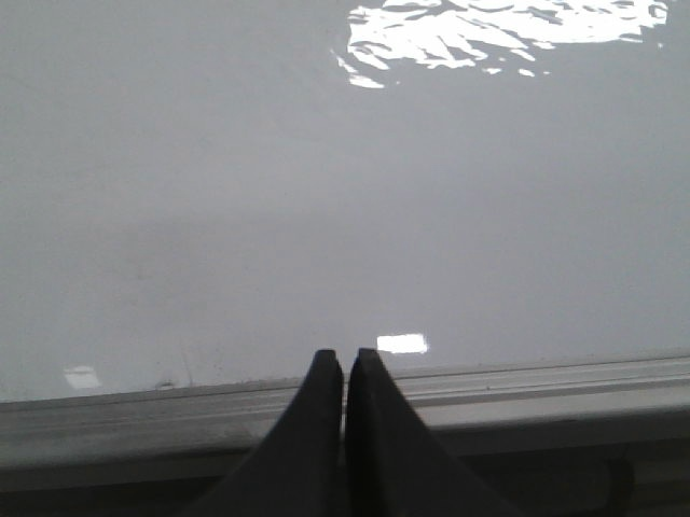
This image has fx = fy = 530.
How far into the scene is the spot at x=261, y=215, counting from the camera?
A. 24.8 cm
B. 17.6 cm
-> B. 17.6 cm
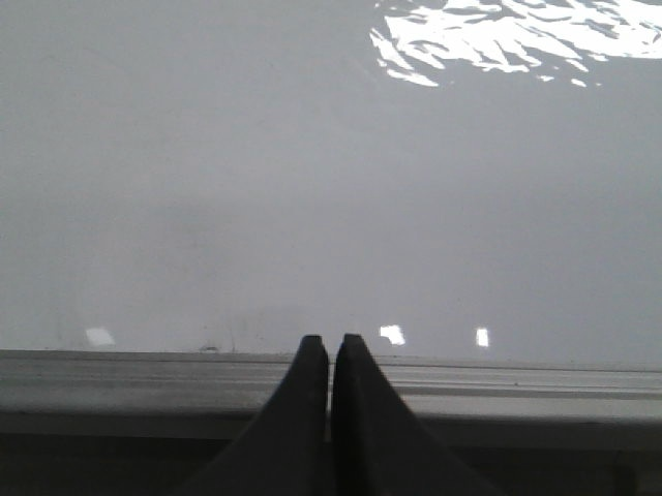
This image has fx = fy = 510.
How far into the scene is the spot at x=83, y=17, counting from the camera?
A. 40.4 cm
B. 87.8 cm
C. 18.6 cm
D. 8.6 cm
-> C. 18.6 cm
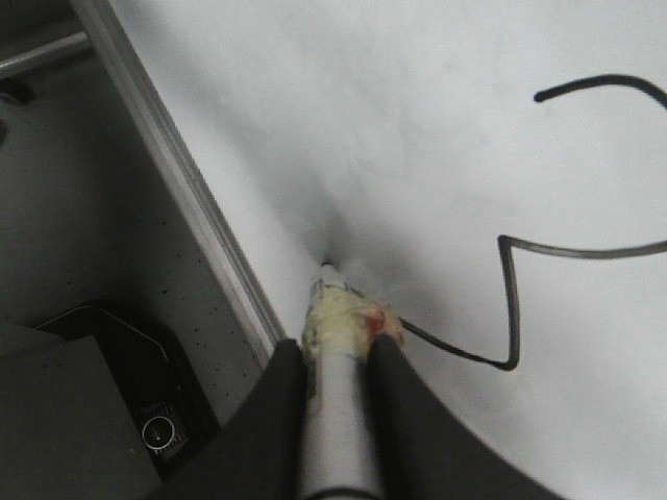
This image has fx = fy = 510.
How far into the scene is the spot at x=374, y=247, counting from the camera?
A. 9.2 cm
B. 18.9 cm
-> B. 18.9 cm
